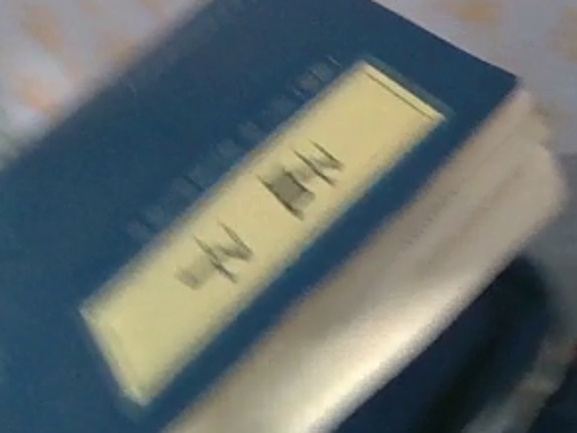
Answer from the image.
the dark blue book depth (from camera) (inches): 7.5
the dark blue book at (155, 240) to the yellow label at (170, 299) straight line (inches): 0.8
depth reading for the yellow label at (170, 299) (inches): 7.0
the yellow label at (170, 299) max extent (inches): 3.7
